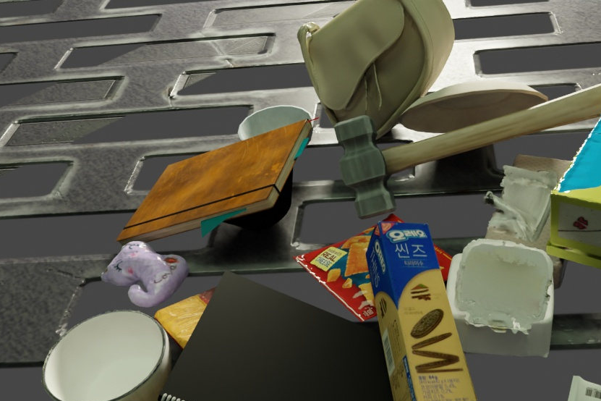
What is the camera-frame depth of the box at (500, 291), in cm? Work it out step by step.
Edges: (500, 240), (500, 355)
Actual size across the view ≈ 11.1 cm
Apparent size = 355 - 240 = 115 px
Focal length ≈ 660 px
Distance from the camera = focal length × actual size / apparent size = 660 × 11.1 / 115 = 63.7 cm
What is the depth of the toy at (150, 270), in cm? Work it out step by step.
Edges: (119, 251), (174, 293)
Actual size across the view ≈ 7.9 cm
Apparent size = √((174 - 119)² + (293 - 251)²) = 69 px
Distance from the camera = focal length × actual size / apparent size = 660 × 7.9 / 69 = 75.6 cm
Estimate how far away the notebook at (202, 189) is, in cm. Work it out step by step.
Edges: (117, 240), (310, 122)
Actual size across the view ≈ 27.8 cm
Apparent size = √((310 - 117)² + (240 - 122)²) = 226 px
Distance from the camera = focal length × actual size / apparent size = 660 × 27.8 / 226 = 81.2 cm
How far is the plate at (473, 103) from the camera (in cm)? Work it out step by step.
Edges: (402, 125), (531, 87)
Actual size across the view ≈ 17.1 cm
Apparent size = √((531 - 402)² + (125 - 87)²) = 134 px
Distance from the camera = focal length × actual size / apparent size = 660 × 17.1 / 134 = 84.2 cm
